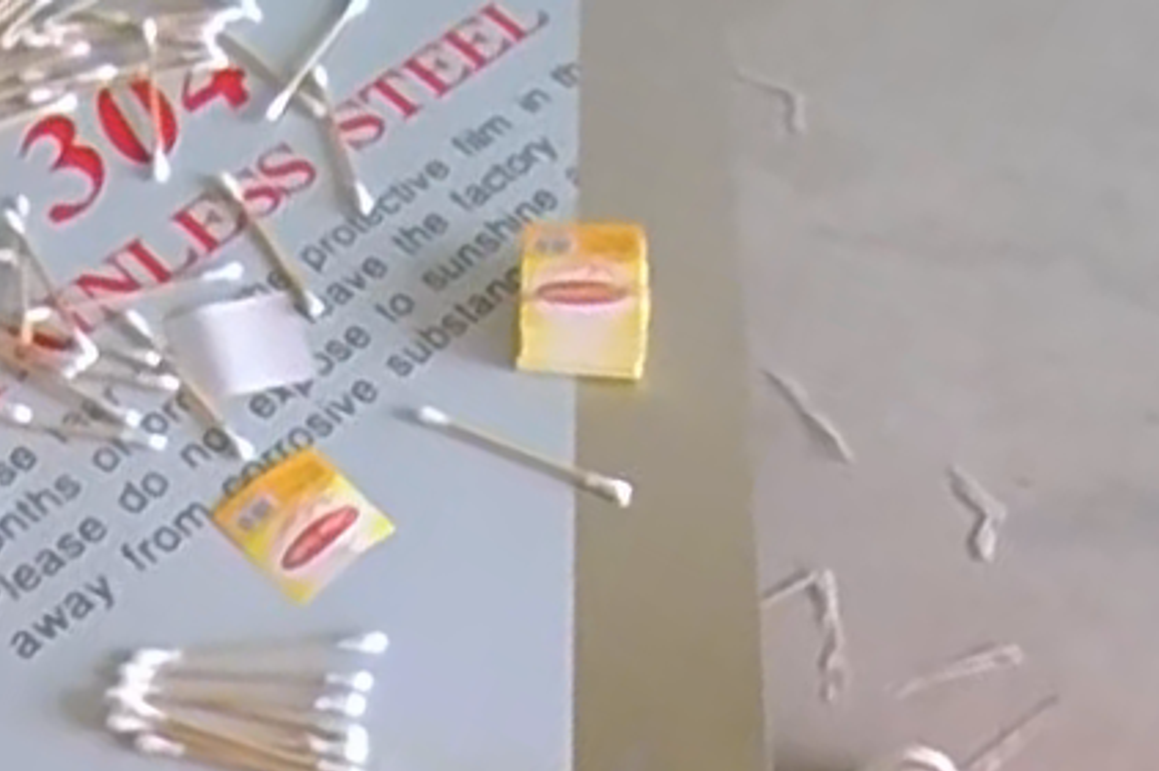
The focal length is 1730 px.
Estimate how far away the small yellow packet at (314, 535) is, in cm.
53.7
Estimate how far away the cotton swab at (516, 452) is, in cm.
54.8
